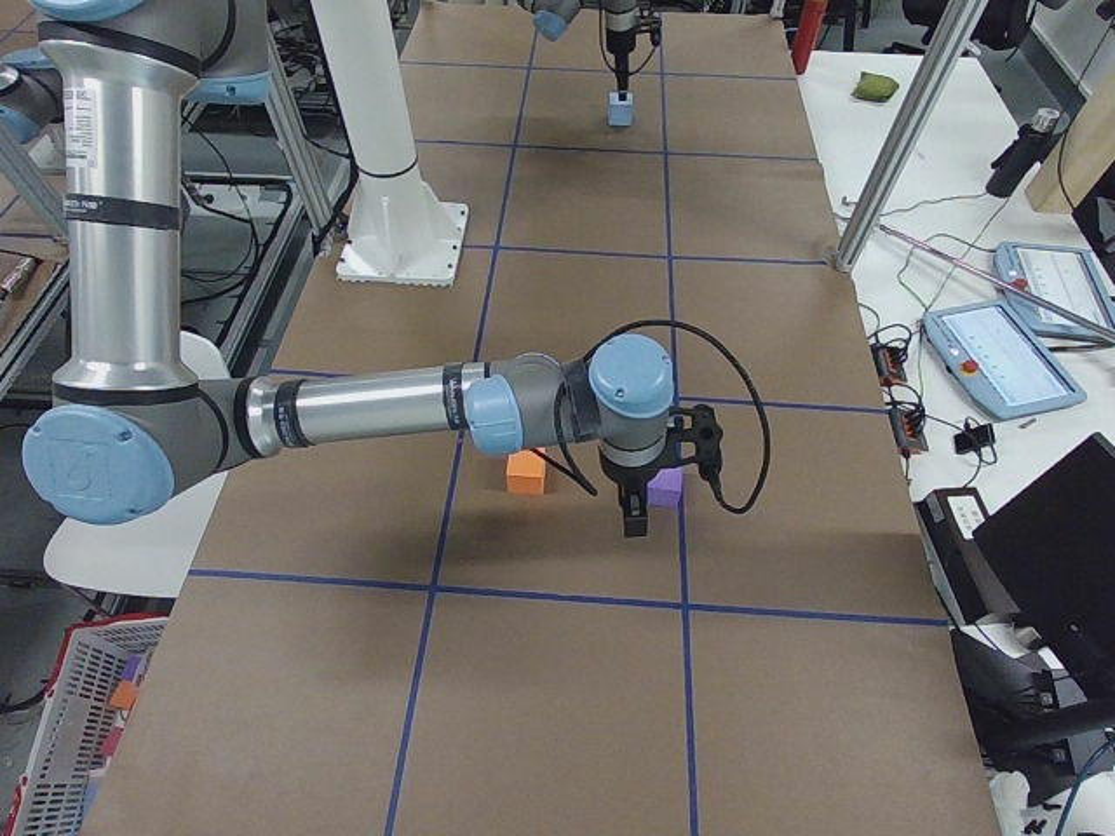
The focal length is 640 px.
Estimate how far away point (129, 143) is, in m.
0.542
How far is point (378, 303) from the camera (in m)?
1.374
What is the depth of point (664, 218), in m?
1.548
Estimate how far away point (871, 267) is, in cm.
159.8
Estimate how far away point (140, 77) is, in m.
0.532
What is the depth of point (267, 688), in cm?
93.6
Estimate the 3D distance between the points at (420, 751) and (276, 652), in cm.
26.7
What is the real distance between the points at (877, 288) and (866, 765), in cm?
109.2
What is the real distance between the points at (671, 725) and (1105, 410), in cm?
116.9
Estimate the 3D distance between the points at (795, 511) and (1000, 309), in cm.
81.5
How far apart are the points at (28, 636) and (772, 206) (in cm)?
221.4
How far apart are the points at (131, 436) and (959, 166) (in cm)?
213.0
